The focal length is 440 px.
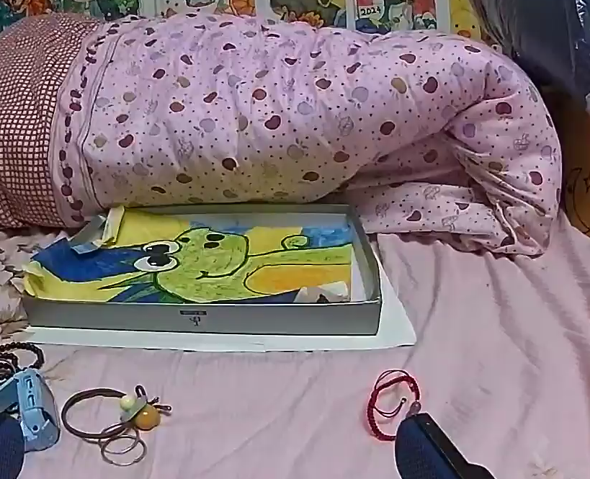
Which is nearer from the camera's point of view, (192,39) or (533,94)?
(533,94)

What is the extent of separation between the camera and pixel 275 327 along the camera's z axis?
37.8 cm

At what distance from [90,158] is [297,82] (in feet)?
0.920

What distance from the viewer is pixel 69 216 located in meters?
0.575

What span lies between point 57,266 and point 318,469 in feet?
1.215

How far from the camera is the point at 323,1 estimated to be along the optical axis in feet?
3.771

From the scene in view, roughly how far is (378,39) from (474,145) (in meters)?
0.201

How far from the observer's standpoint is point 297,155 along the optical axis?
52.5cm

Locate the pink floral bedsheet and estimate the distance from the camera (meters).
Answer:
(289, 436), 0.269 meters

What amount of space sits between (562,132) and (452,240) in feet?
0.947

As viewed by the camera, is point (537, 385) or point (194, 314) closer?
point (537, 385)

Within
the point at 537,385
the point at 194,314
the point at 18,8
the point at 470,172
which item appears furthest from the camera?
the point at 18,8

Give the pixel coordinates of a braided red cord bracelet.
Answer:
(390, 403)

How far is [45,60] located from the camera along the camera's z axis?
1.913ft

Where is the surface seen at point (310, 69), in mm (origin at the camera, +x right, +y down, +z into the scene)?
(27, -220, 547)

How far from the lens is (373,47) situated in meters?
0.544

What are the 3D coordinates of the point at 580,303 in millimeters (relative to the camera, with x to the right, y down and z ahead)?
(295, 53, 379)

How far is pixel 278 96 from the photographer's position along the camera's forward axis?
1.718 ft

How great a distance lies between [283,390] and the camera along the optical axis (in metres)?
0.310

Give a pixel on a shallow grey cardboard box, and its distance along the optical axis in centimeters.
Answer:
[204, 321], 37.5 centimeters
